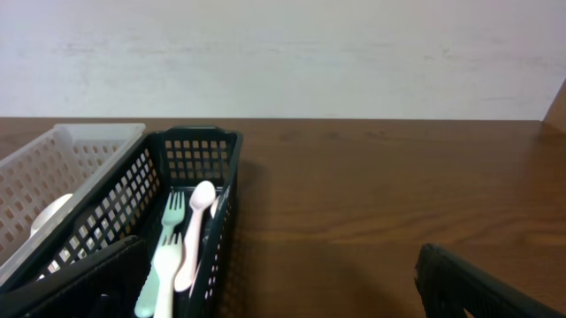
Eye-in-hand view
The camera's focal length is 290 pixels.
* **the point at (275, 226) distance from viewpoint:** 13.6 inches.
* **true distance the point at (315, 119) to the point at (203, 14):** 11.2 inches.
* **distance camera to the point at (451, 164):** 18.0 inches.
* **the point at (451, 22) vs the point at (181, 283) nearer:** The point at (181, 283).
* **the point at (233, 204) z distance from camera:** 12.5 inches.
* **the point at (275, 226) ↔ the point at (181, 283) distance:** 4.9 inches.
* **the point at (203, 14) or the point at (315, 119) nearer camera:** The point at (203, 14).
